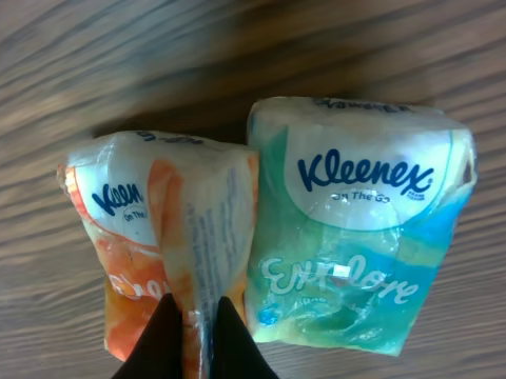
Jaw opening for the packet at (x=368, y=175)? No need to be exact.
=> To grasp the packet at (x=368, y=175), the gripper must open about 5 centimeters.
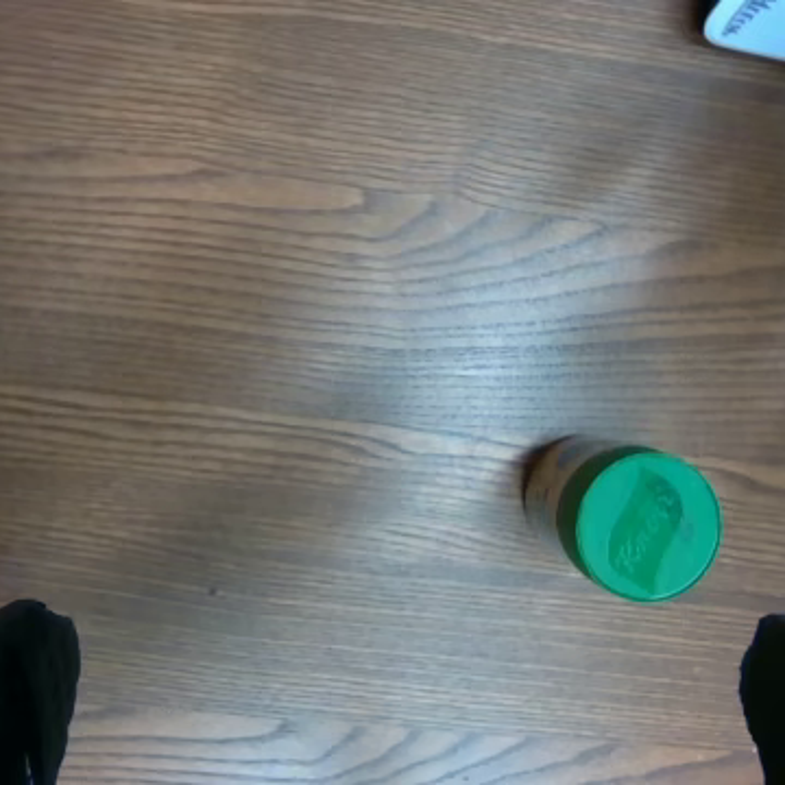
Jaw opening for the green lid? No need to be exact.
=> To grasp the green lid, the gripper must open about 6 centimeters.
